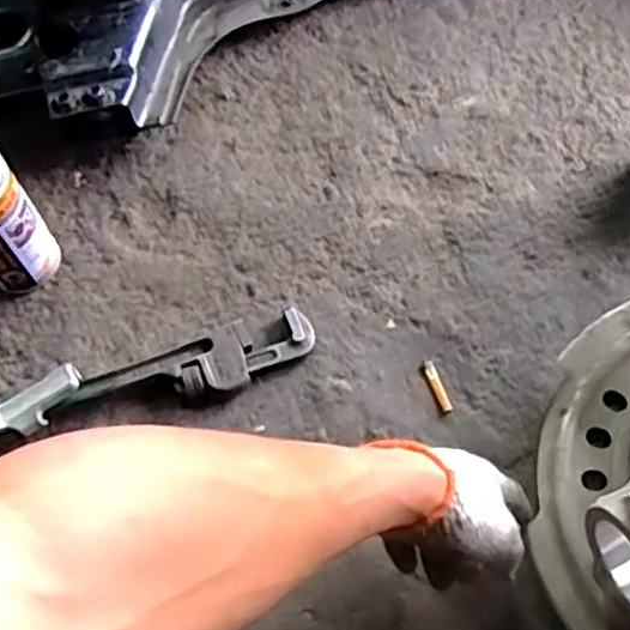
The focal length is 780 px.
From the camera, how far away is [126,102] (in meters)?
0.73

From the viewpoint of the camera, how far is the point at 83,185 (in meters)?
0.76

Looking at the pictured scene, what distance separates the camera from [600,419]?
566mm

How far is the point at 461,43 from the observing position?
0.82m

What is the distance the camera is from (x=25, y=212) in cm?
63.7

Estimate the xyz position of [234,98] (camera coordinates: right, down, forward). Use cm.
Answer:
(-8.1, -22.2, 80.7)

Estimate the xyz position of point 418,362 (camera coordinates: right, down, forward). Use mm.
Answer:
(89, 40, 663)

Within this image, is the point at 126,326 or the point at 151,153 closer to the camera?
the point at 126,326

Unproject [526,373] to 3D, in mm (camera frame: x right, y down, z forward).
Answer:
(178, 48, 651)

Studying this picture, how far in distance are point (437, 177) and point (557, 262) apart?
140mm

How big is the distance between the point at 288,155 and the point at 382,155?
0.09m

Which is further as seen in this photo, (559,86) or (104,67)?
(559,86)

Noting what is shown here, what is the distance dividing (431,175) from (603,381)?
27.1cm

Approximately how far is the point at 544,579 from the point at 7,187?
48.5 cm

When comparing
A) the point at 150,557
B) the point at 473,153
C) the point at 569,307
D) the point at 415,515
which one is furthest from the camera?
the point at 473,153

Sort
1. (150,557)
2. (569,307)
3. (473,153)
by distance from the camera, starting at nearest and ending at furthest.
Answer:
(150,557), (569,307), (473,153)

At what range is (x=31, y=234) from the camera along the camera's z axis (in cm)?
64.7

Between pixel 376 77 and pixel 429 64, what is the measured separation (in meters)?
0.06

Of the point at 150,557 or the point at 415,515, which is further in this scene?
the point at 415,515

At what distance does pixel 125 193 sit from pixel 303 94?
20.4 centimetres

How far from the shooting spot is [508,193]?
73.1 cm

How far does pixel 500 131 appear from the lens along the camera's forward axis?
0.77 m

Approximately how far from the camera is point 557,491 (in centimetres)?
54.9
